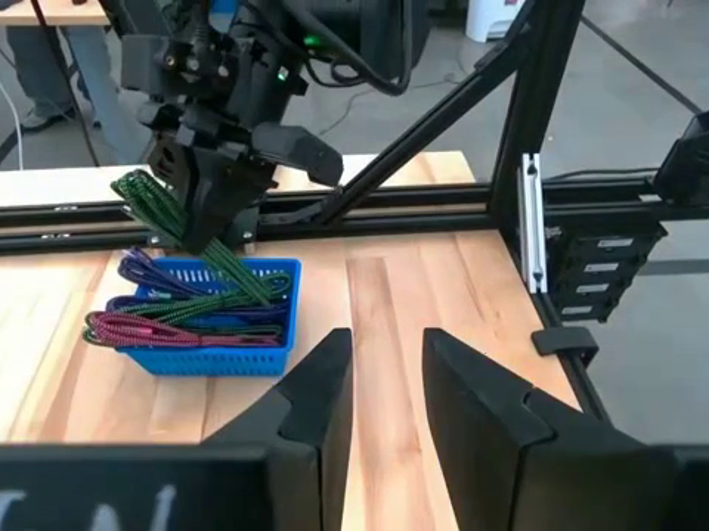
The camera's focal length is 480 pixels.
How far is the blue basket at (257, 342) displaced sideways from the gripper fingers?

left by 3.5 inches

how much further forward from fingertips to the blue basket at (257, 342)

10.7 inches

